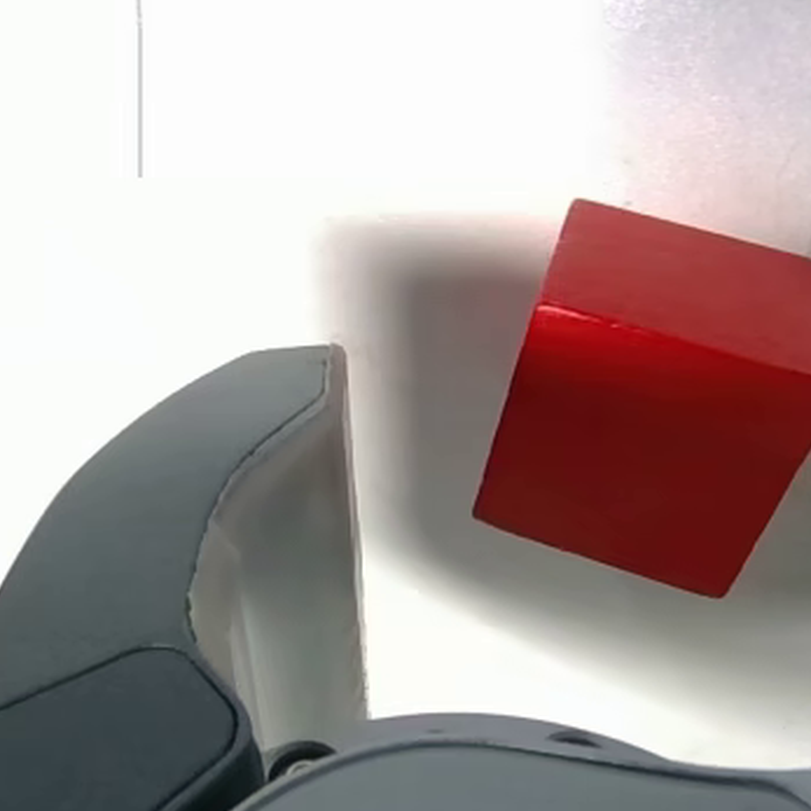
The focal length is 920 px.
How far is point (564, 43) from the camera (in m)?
0.140
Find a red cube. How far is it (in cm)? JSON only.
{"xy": [660, 400], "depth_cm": 12.2}
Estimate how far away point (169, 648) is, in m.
0.075
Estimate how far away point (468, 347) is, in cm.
17.4
